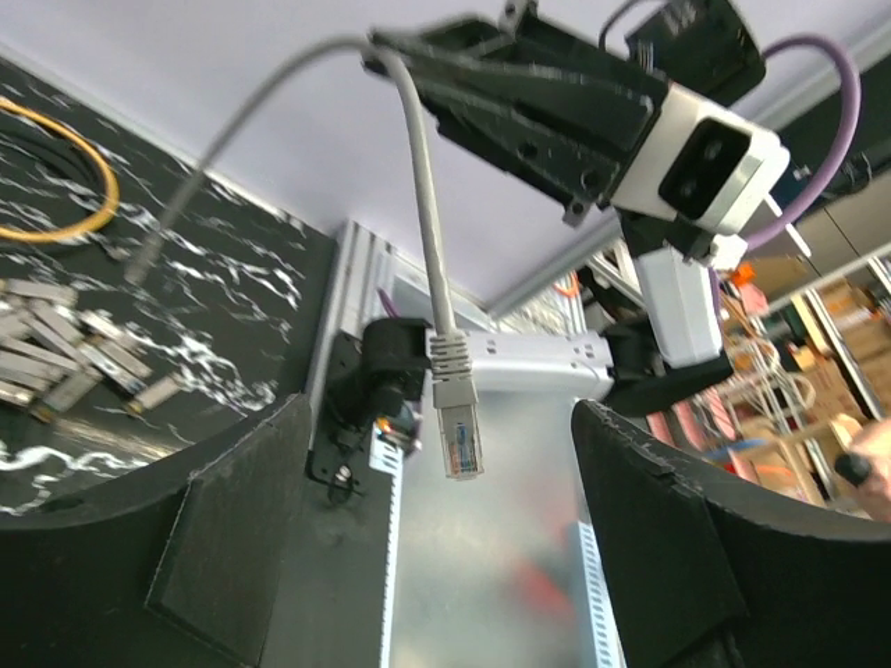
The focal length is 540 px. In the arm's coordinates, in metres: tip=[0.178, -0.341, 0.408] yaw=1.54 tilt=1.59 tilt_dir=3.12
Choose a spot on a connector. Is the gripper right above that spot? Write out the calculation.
Connector: pixel (453, 439)
Going straight down, the gripper lands at: (85, 652)
Gap right in the image: about 0.014 m
Gap up in the image: about 0.001 m
Image right, in the arm's axes = (cos(yaw), sin(yaw)) = (cos(1.54), sin(1.54)) = (0.031, 1.000)
Image up, in the arm's axes = (-sin(yaw), cos(yaw)) = (-1.000, 0.031)
Move = gap right * image right + gap up * image up = 0.014 * (0.031, 1.000) + 0.001 * (-1.000, 0.031) = (-0.001, 0.014) m
Goal = tip + move = (0.178, -0.341) + (-0.001, 0.014) = (0.177, -0.327) m
Distance to move = sqrt((-0.001)^2 + 0.014^2) = 0.014 m
Lined up (within 0.02 m)? 0.014 < 0.02, so yes
